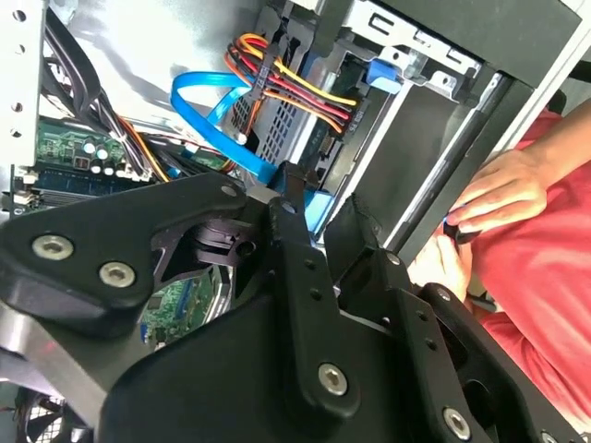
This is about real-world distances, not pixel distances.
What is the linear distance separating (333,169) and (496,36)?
9.9cm

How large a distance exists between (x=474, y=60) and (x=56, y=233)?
18.9cm

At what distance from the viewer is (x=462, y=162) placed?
20.9 centimetres

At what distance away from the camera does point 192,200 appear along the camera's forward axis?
0.314ft

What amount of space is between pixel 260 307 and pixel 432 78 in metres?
0.161

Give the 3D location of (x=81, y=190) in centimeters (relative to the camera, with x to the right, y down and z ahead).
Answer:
(-16.2, -2.2, 27.9)

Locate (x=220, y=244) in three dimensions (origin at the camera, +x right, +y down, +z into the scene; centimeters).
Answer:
(-2.1, 0.7, 10.6)

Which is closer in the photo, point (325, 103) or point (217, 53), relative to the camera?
point (325, 103)

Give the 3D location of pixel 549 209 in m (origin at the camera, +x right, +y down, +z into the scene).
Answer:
(0.429, -0.018, 0.607)

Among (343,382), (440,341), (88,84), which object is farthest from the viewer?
(88,84)

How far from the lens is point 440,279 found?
514 mm

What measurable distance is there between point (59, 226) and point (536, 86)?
0.225 m

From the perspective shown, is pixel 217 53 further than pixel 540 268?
No

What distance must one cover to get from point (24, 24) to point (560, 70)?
1.749ft

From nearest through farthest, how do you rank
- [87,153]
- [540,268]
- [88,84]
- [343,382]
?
[343,382], [88,84], [87,153], [540,268]

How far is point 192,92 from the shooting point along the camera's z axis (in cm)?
30.6

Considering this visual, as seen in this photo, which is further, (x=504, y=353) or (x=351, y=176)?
(x=351, y=176)

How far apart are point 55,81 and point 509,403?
0.226 metres

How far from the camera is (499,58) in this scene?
17.5 centimetres

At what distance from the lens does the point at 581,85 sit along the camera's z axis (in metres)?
0.931

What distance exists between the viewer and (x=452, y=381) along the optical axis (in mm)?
75

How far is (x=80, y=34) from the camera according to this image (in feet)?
0.836

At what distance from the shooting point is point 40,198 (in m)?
0.287
